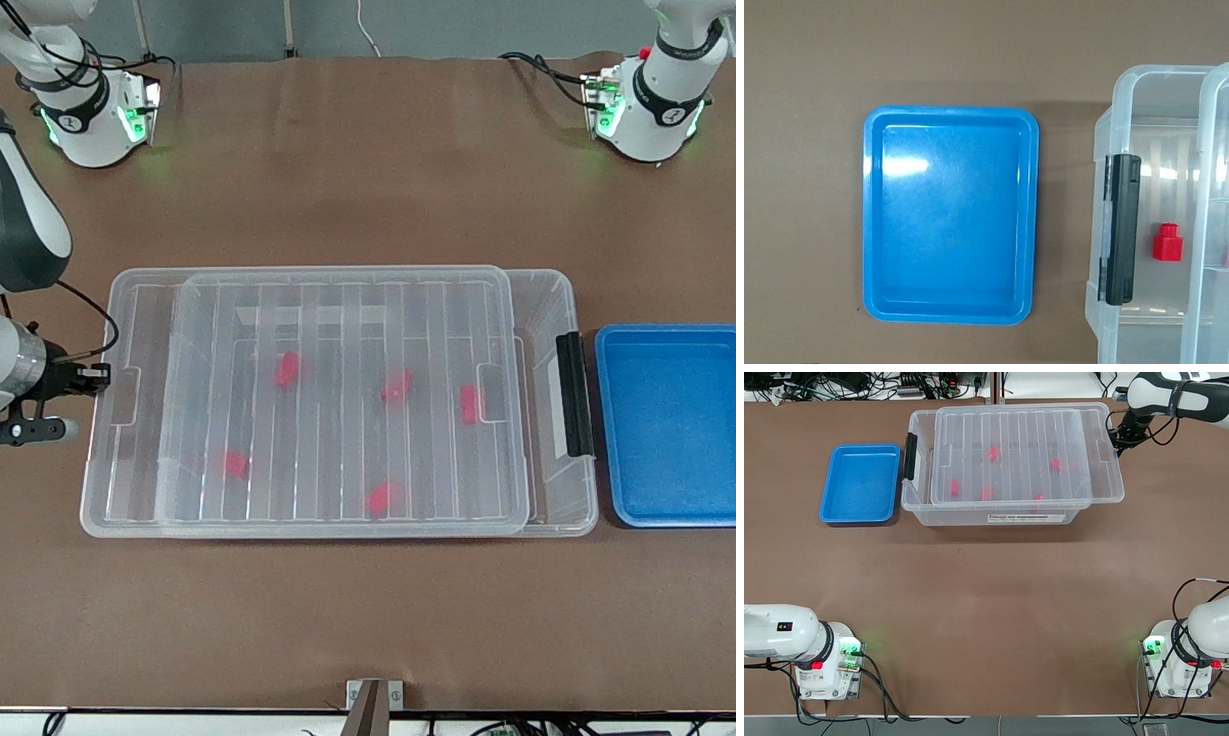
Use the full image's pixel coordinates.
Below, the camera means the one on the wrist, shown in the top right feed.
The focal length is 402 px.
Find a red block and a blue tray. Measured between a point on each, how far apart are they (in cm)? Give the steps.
Red block: pixel (1167, 243), depth ~ 60.5 cm
Blue tray: pixel (952, 229), depth ~ 64.5 cm
Difference in the image plane ~ 32.8 cm
Depth difference = 64.5 - 60.5 = 4.0 cm
Distance = sqrt(difference in the image plane**2 + depth difference**2) = sqrt(32.8**2 + 4.0**2) = 33.0 cm
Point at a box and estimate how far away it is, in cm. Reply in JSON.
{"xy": [1108, 338], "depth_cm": 49.2}
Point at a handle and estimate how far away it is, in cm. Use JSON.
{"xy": [1121, 229], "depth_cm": 47.1}
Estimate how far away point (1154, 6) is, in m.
0.60
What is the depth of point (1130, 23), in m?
0.61
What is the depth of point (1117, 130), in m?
0.47
